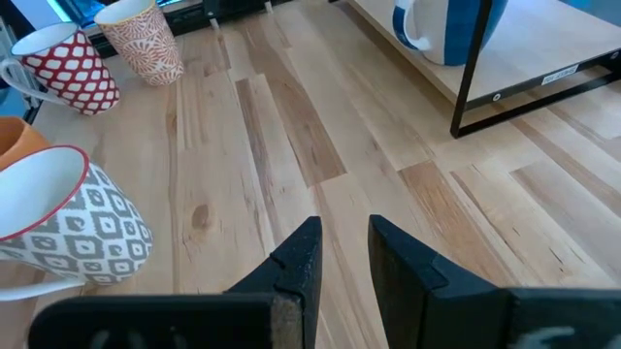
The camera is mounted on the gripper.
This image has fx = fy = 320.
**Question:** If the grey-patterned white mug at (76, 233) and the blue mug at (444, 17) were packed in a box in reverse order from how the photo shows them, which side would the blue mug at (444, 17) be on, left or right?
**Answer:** Left

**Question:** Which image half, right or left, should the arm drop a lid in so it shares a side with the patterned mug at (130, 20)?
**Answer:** Left

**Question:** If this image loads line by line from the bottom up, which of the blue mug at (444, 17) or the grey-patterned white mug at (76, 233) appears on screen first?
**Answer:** The grey-patterned white mug

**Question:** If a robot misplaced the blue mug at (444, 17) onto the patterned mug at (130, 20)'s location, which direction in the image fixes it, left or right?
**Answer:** Right

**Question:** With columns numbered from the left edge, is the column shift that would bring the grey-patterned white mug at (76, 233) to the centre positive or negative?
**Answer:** Positive

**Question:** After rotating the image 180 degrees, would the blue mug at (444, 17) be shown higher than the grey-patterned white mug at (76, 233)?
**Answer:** No

